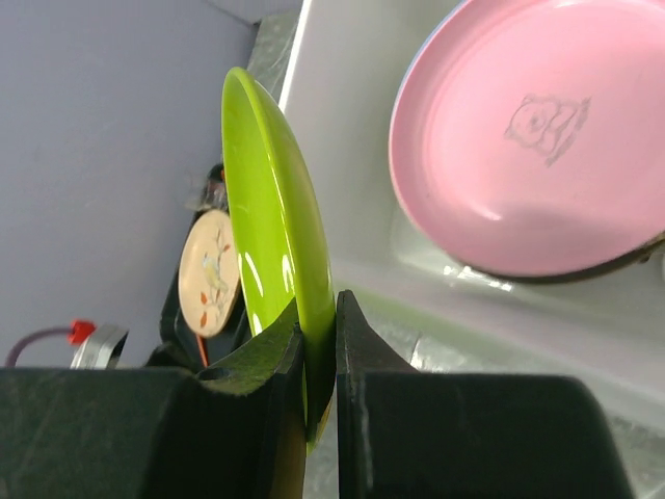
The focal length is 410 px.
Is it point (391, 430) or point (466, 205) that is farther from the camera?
point (466, 205)

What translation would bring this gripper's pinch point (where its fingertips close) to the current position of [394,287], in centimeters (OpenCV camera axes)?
(4.0, 0.7, 11.2)

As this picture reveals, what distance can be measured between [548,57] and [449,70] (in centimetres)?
6.6

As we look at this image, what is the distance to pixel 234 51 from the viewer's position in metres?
0.74

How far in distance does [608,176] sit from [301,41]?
0.23 meters

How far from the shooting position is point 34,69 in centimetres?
56.6

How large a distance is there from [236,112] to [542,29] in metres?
0.21

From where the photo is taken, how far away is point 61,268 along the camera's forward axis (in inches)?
25.87

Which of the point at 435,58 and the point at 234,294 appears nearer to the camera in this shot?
the point at 435,58

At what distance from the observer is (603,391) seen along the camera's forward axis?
6.10 inches

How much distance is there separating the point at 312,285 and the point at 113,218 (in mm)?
695

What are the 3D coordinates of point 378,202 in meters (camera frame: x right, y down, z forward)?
(0.037, -0.044, 0.395)

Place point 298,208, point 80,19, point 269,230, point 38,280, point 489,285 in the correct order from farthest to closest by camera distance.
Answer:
1. point 38,280
2. point 80,19
3. point 489,285
4. point 269,230
5. point 298,208

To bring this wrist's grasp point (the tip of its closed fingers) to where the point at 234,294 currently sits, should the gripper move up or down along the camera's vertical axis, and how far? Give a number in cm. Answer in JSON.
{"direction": "down", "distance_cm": 5.0}

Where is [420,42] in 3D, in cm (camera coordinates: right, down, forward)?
(7.5, -19.2, 38.0)

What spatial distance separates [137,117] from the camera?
66.6 centimetres

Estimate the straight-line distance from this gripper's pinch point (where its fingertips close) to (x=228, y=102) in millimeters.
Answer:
94

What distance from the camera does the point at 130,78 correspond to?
2.114 feet

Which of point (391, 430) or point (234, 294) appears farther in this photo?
point (234, 294)

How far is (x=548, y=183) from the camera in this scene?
253mm

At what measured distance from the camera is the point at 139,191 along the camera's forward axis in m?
0.70

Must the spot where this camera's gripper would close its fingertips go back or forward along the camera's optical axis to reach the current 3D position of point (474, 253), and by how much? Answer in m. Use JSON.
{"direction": "forward", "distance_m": 0.107}

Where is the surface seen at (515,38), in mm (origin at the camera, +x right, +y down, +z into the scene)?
(119, -141, 274)

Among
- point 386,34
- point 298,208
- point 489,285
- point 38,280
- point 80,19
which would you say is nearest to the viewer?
point 298,208

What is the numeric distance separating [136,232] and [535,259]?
26.62 inches

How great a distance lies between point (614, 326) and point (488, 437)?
293 mm

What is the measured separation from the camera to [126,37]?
625 mm
